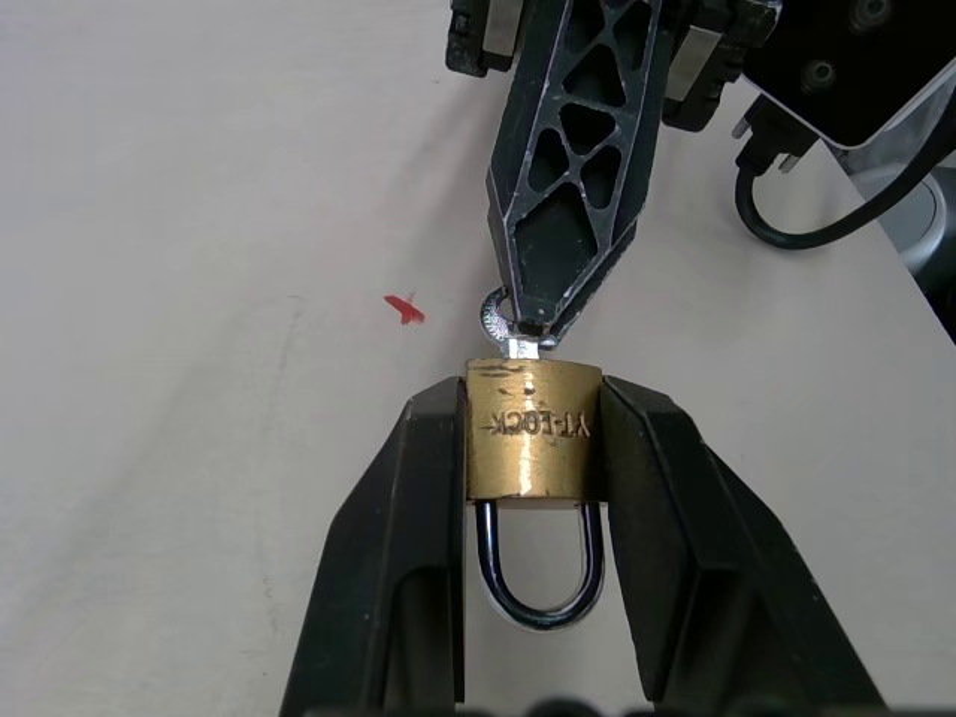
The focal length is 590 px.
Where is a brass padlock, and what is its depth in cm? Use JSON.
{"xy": [532, 410], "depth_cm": 9.0}
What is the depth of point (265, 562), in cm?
15.4
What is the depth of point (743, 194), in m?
0.198
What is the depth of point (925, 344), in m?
0.180
